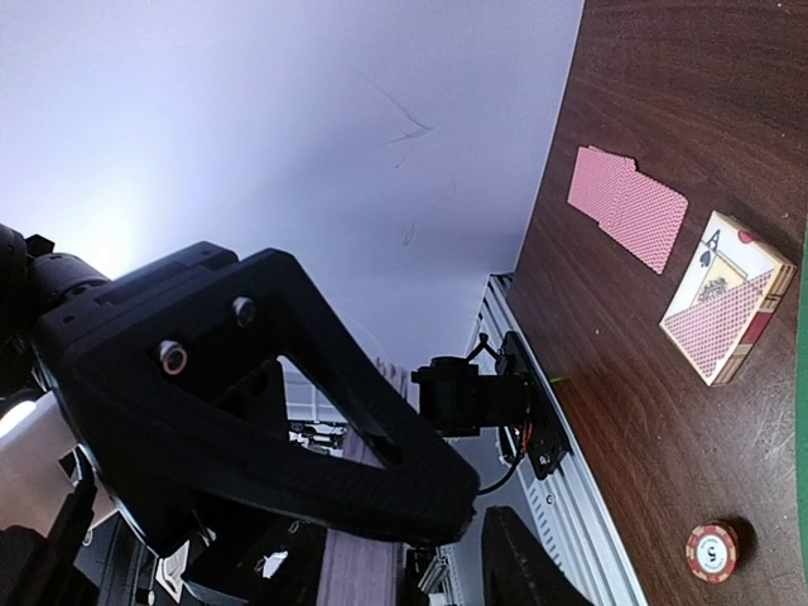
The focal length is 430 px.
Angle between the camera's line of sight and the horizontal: 10°
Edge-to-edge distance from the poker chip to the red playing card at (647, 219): 7.4 inches
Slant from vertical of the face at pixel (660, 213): 90°
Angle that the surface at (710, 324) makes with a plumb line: 89°
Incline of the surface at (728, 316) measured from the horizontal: 1°
